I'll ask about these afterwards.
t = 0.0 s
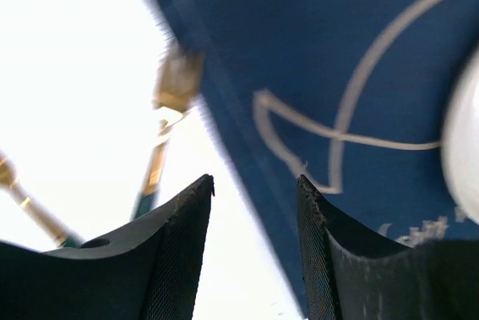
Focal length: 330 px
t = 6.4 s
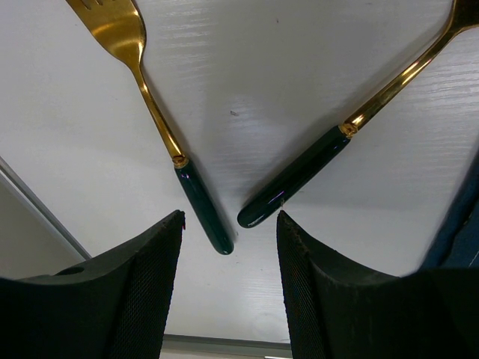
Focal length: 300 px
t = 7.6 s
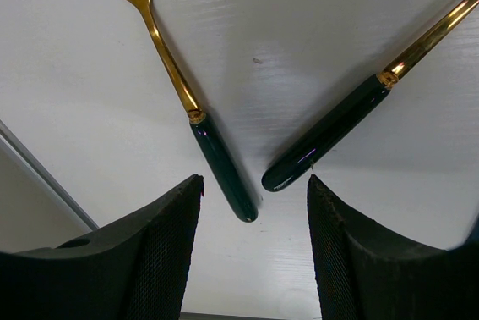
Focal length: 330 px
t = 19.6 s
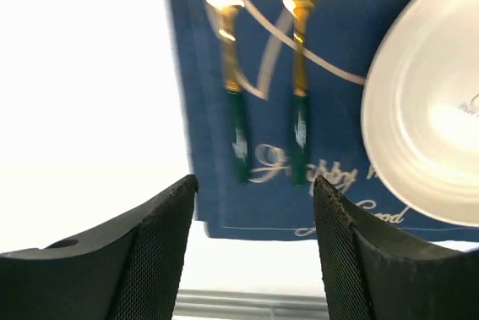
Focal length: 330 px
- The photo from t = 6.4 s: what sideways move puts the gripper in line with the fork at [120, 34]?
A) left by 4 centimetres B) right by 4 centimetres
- A
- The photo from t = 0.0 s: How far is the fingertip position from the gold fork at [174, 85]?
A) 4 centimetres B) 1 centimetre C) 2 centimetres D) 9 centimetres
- D
